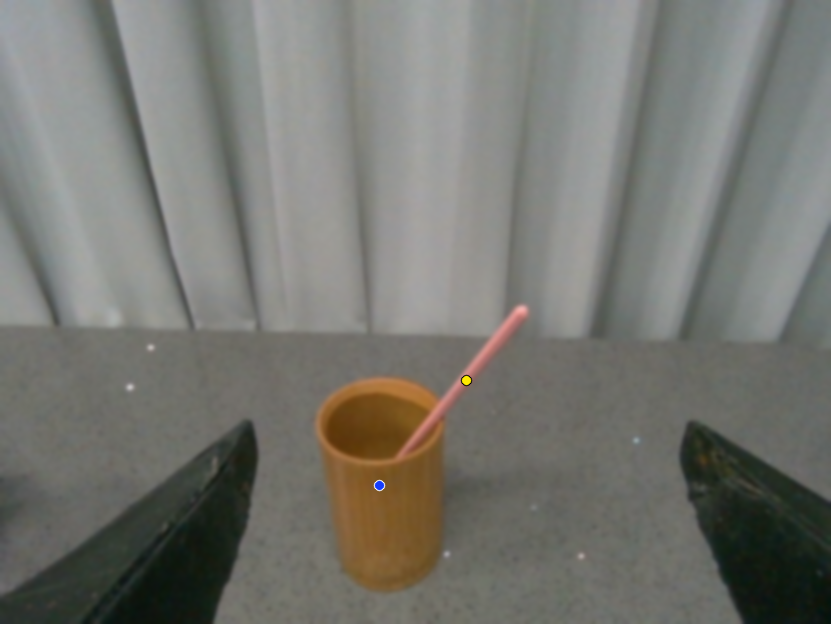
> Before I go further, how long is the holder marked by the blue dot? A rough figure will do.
about 15 cm
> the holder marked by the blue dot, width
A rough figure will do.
about 7 cm
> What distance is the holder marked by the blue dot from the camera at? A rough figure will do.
about 30 cm
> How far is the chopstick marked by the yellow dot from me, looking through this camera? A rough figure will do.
about 30 cm
